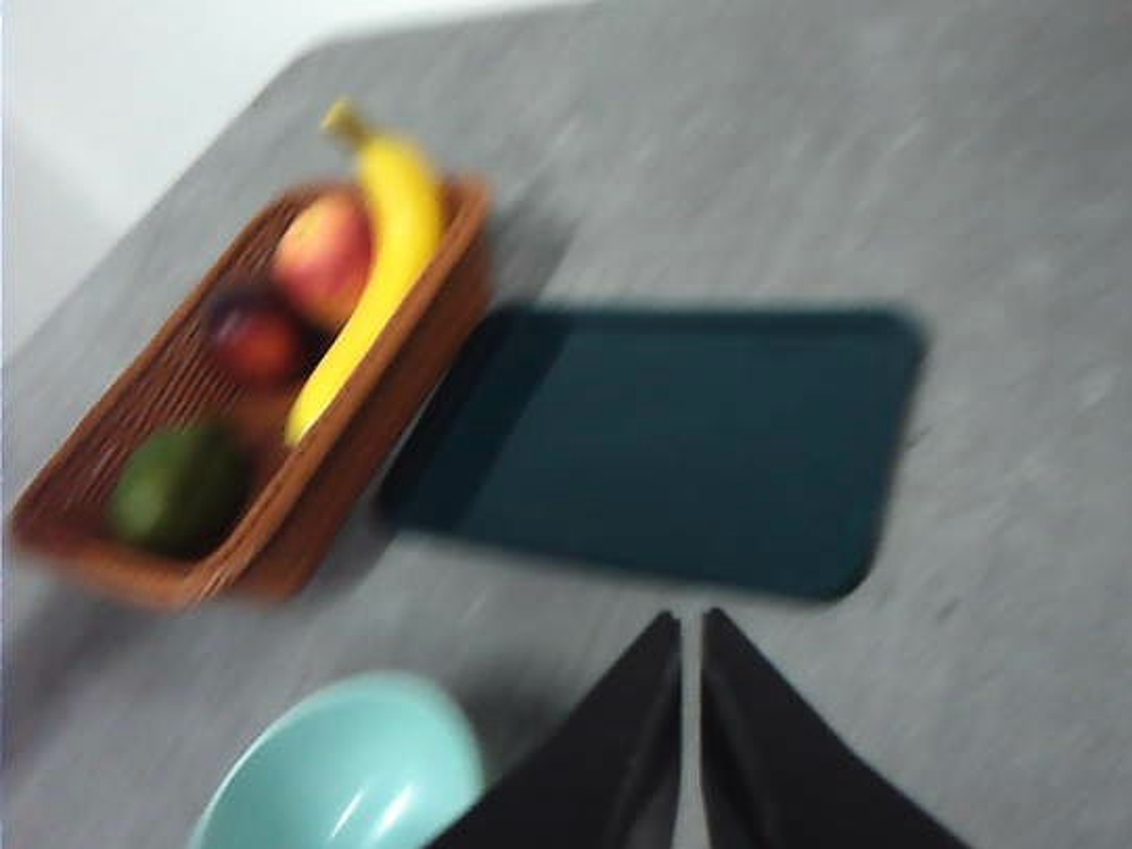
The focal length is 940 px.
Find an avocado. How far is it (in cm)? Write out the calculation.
Position in the image: (178, 496)
Edges: (152, 548), (216, 421)
Size in pixels = sqrt((216 - 152)^2 + (548 - 421)^2) = 142 px
Real size ≈ 7.8 cm
Distance from the camera = focal length * real size / size in pixels = 940 * 7.8 / 142 = 51.6 cm
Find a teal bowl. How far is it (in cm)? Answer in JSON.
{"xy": [369, 768], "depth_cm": 38.8}
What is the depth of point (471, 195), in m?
0.540
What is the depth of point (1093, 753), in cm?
31.1
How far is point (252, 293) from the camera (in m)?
0.568
